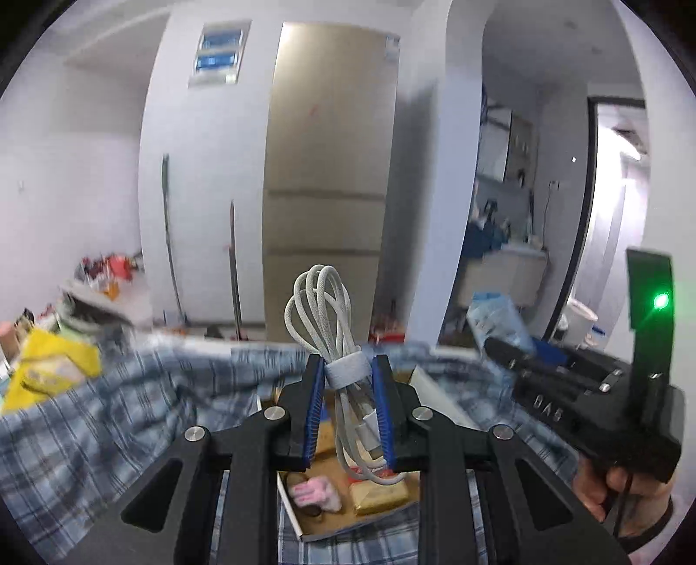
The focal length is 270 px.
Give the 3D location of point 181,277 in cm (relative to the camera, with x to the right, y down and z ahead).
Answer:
(-109.5, -10.5, 151.9)

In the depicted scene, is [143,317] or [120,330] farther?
[143,317]

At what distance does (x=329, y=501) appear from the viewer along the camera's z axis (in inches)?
7.95

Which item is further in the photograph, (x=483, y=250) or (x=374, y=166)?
(x=483, y=250)

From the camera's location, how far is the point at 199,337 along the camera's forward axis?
1.576 metres

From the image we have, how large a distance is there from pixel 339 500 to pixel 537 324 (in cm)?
217.5

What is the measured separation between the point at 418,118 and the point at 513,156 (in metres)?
0.917

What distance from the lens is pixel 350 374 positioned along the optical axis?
120 mm

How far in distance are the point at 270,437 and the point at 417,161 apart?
150.5 centimetres

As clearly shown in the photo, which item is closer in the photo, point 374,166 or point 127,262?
point 374,166

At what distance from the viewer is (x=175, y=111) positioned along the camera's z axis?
1078 mm

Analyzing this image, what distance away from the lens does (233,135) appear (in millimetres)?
1243

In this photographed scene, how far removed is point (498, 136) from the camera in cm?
146.2

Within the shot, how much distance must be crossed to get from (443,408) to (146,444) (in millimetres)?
388

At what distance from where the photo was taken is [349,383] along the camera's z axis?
4.72 inches

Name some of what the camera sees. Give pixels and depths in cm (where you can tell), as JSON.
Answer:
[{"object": "tan fridge", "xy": [326, 182], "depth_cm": 101.8}, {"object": "cardboard box", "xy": [304, 527]}, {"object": "blue plaid cloth", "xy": [108, 417]}]

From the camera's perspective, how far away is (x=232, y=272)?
1272mm

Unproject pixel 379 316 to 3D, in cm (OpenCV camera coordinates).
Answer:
(19.6, 14.3, 163.9)
